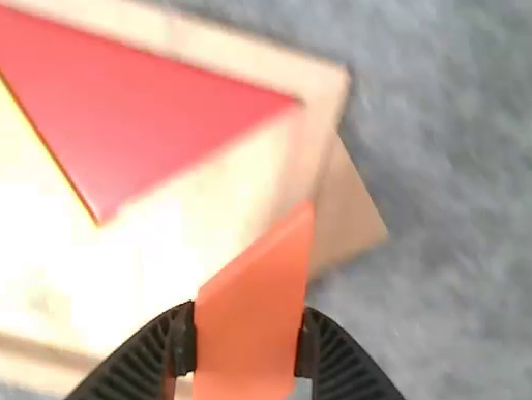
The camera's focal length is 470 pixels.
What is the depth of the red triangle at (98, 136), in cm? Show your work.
True size ≈ 4.6 cm
Edge pixels: (80, 196), (128, 46)
Size in pixels = √((128 − 80)² + (196 − 46)²) = 157 px
Distance from the camera = focal length × true size ÷ size in pixels = 470 × 4.6 ÷ 157 = 13.8 cm
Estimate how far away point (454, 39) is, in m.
0.138
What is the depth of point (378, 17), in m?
0.137
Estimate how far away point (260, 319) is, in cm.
12.3
